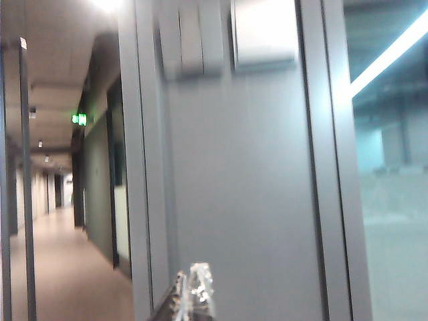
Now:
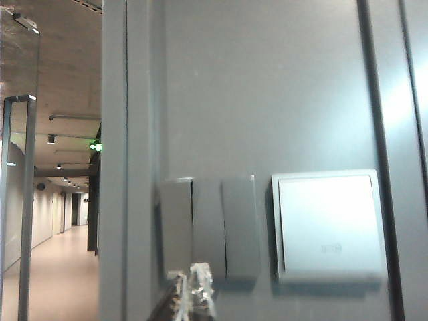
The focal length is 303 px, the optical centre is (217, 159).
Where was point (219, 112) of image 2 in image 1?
out of view
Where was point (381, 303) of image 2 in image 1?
[299, 87]
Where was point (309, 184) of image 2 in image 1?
[257, 18]
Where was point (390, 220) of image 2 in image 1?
[304, 36]
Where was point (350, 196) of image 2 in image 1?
[281, 23]
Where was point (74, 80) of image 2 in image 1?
[56, 43]
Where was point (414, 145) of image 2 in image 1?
out of view
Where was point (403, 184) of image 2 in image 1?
[312, 13]
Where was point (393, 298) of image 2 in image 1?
[306, 83]
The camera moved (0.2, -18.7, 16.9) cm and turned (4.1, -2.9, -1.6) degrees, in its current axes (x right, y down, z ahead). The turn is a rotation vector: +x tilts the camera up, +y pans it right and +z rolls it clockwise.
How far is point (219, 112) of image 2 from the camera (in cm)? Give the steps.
In image 1: out of view, so can't triangulate
Depth: about 30.0 cm
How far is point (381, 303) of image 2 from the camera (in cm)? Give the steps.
In image 1: (299, 87)
Lens distortion: small
Without the rotation = (299, 87) rotated by (-4.1, 2.9, 1.6) degrees = (316, 111)
Disparity in y = 111 - 303 = -192 px
Pixels from centre = 111 - 159 = -48 px
Depth = (focal length * move down - pixels from centre * move ahead) / disparity = (303 * (-18.7) - (-48) * 16.9) / (-192) = (-5666.1 - (-811.2)) / (-192) = -4854.9 / (-192) = 25.3 cm
